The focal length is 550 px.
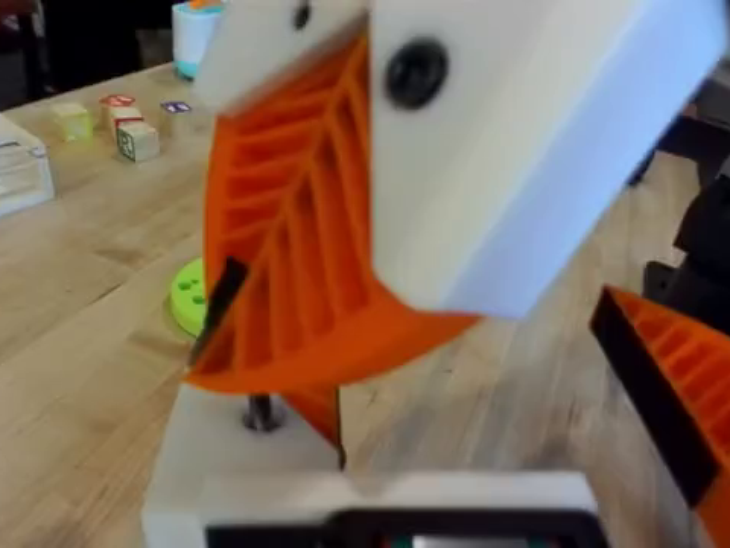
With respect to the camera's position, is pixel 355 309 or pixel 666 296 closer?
pixel 355 309

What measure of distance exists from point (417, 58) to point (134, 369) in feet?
1.04

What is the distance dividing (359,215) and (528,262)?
0.03 metres

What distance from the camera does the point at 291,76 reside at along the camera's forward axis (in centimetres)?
12.7

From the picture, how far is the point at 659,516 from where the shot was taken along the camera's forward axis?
0.34 meters

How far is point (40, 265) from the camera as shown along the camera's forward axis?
0.41 m

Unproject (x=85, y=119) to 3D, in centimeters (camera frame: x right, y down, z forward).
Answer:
(-29.8, -16.5, 57.9)

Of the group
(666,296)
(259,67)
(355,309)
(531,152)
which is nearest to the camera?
(531,152)

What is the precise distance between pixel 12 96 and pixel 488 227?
3.04 meters

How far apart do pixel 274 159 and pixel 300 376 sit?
54mm

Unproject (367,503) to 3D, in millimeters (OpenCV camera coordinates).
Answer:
(0, 40, 95)

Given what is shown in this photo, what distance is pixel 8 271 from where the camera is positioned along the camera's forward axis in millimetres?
402

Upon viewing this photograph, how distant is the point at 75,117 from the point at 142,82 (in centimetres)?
20.4

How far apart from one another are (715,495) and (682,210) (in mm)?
658

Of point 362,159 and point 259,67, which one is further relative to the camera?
point 259,67

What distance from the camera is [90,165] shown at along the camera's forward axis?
0.55 meters

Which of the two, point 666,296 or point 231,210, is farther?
point 666,296

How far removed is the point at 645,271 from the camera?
55.7 centimetres

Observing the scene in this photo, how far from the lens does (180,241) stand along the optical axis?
470 millimetres

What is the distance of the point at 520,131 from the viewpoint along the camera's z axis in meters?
0.08

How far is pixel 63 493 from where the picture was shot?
277mm

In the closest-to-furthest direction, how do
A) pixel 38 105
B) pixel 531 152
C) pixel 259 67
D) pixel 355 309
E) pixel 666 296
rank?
pixel 531 152 → pixel 355 309 → pixel 259 67 → pixel 666 296 → pixel 38 105

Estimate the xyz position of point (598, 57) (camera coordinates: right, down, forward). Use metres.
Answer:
(0.031, -0.029, 0.076)
